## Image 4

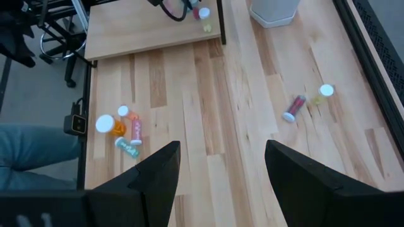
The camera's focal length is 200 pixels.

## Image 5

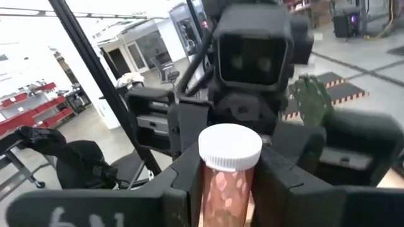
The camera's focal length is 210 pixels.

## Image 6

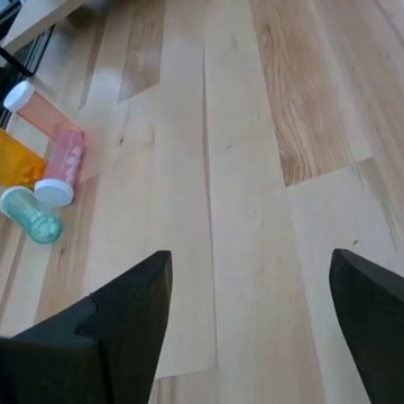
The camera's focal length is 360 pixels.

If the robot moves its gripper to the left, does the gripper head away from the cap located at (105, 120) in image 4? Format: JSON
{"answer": false}
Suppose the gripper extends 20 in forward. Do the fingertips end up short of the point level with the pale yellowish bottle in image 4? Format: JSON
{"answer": false}
